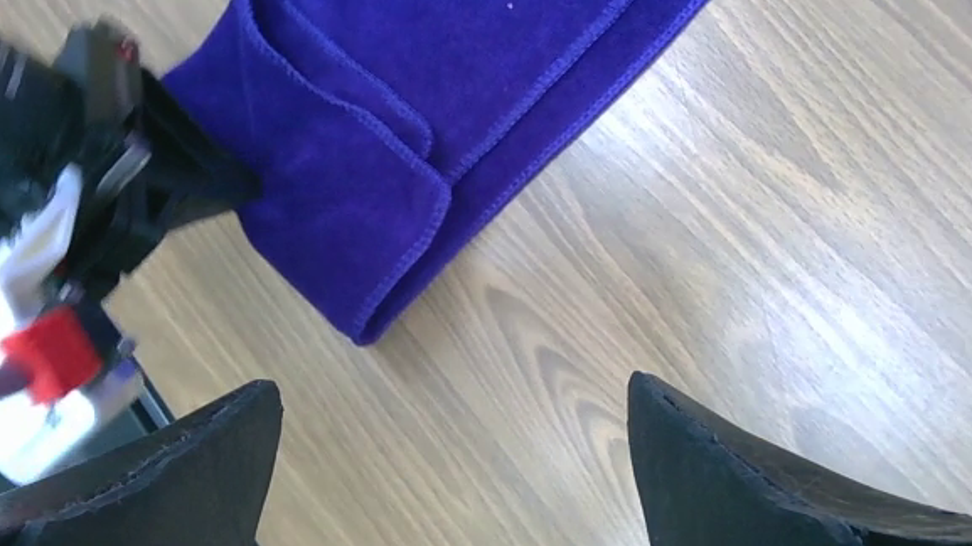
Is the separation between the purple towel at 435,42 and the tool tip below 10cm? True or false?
False.
